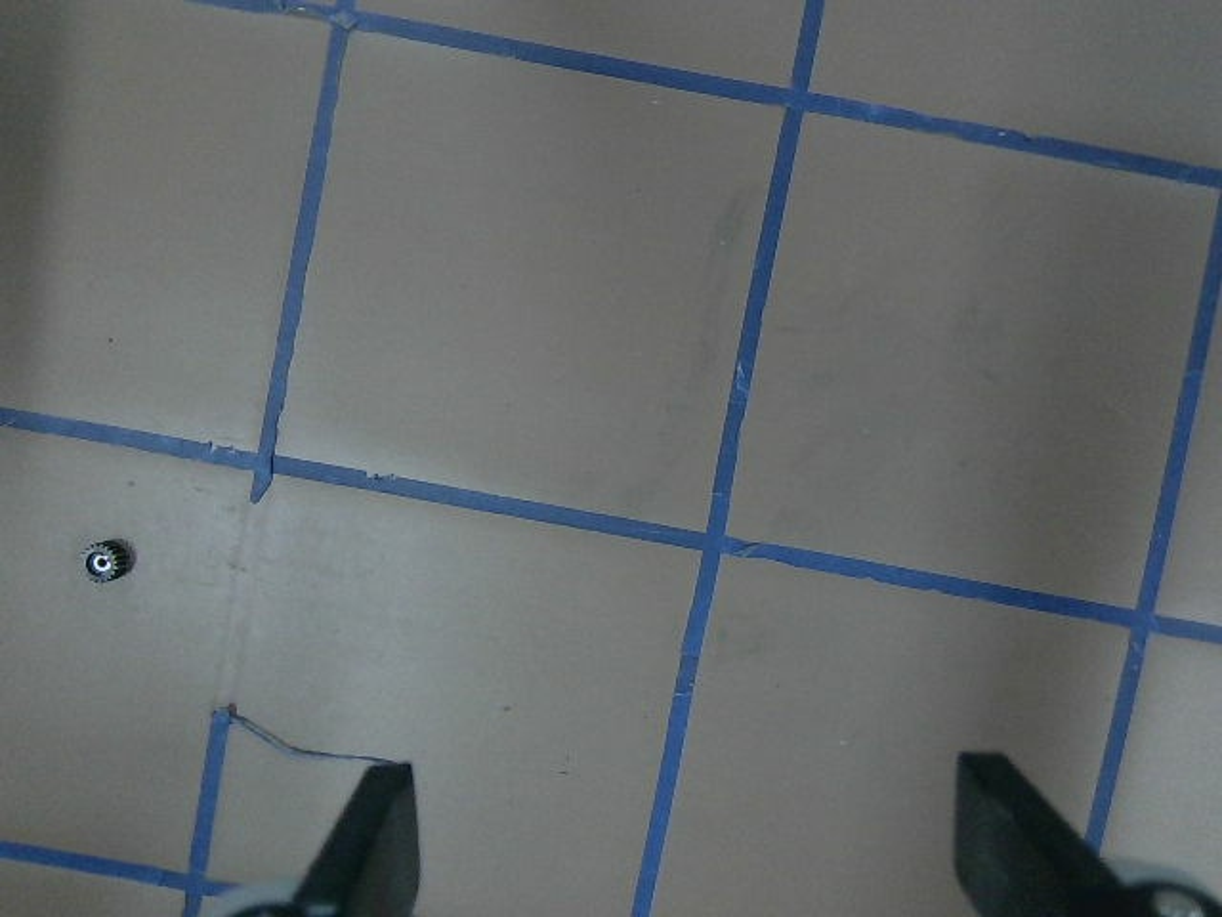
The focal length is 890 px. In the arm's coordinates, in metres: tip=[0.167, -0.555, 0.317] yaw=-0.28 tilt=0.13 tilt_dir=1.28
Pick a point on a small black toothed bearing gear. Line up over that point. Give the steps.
Small black toothed bearing gear: pixel (107, 558)
Going straight down, the gripper lands at: (639, 573)
Error right in the picture: about -0.286 m
Error up in the picture: about 0.014 m
Picture right, in the arm's axes = (cos(yaw), sin(yaw)) = (cos(-0.28), sin(-0.28)) = (0.961, -0.276)
Picture up, in the arm's axes = (-sin(yaw), cos(yaw)) = (0.276, 0.961)
Move = error right * picture right + error up * picture up = -0.286 * (0.961, -0.276) + 0.014 * (0.276, 0.961) = (-0.271, 0.092) m
New position = tip + move = (0.167, -0.555) + (-0.271, 0.092) = (-0.104, -0.463) m
Length of the move = sqrt((-0.271)^2 + 0.092^2) = 0.286 m
Lined up to begin with (within 0.02 m)? 0.286 >= 0.02, so no
